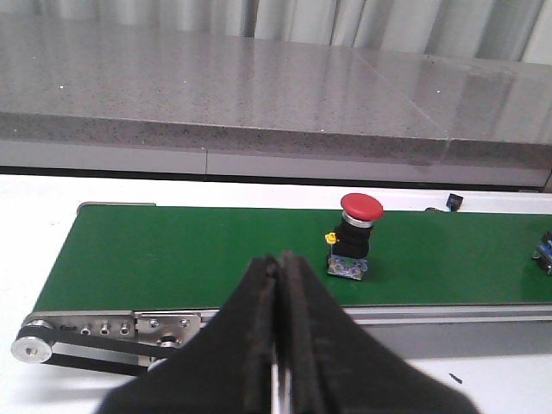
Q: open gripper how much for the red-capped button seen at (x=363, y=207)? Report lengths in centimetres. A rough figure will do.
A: 4cm.
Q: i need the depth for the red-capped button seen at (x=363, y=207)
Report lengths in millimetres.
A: 375mm.
